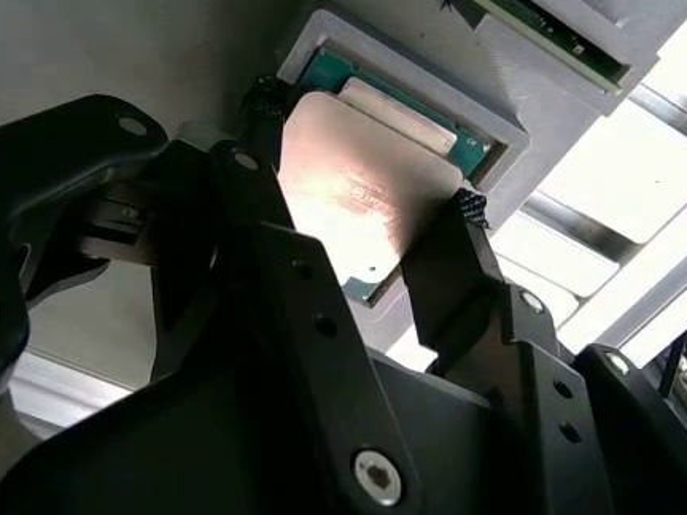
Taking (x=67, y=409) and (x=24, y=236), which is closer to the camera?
(x=24, y=236)

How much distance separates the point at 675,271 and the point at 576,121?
0.07m

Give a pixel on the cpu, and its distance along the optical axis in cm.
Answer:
[360,216], 14.7 cm

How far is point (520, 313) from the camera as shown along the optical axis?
0.371 ft

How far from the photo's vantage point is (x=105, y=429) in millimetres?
64

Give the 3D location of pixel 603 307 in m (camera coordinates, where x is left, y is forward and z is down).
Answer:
(-0.081, 0.202, 0.015)

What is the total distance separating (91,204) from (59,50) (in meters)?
0.06

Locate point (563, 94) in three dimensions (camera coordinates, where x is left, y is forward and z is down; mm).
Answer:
(-52, 150, -39)

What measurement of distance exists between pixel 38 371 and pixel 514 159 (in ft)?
0.54

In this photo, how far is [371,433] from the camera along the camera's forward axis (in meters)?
0.07

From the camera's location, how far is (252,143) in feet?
0.40

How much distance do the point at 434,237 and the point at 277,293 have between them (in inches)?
2.91

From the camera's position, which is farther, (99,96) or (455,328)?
(455,328)

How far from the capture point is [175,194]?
0.352 feet

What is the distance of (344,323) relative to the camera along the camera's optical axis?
0.08m

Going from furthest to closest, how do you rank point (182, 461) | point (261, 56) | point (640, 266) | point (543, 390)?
1. point (640, 266)
2. point (261, 56)
3. point (543, 390)
4. point (182, 461)

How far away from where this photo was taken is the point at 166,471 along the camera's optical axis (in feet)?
0.20

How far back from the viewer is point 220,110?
0.488 feet
